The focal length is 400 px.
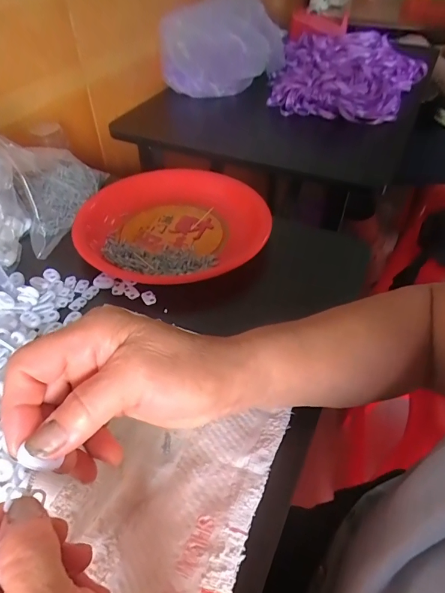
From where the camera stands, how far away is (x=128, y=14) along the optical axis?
78.5 cm

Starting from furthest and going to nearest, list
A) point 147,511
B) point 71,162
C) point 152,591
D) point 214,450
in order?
point 71,162, point 214,450, point 147,511, point 152,591

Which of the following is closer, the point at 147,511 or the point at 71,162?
the point at 147,511

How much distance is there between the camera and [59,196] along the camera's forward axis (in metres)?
0.521

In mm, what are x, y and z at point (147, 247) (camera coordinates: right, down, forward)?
(-90, -58, 480)

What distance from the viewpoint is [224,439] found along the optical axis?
30.0 centimetres

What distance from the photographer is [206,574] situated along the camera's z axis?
23.3 centimetres

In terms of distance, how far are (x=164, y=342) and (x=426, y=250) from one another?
86.8 cm

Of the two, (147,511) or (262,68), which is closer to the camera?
(147,511)

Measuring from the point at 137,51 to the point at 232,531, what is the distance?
0.898 meters

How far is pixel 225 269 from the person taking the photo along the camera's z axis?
0.444 metres

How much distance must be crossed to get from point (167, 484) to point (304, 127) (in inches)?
28.04

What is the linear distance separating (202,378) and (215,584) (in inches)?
5.17

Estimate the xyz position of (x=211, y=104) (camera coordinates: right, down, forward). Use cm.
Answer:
(-2.2, -37.5, 80.9)

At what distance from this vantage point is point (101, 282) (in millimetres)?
434

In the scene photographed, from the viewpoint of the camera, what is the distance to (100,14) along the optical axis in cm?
79.6

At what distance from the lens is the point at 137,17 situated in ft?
2.568

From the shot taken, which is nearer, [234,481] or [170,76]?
[234,481]

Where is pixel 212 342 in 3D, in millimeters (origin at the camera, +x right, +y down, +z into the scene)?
(-6, 27, 230)

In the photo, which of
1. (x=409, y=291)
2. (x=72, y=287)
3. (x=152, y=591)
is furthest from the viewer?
(x=72, y=287)

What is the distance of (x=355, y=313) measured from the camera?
1.044ft

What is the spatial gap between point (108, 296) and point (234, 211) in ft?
0.637

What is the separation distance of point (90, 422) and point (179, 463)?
0.384 ft
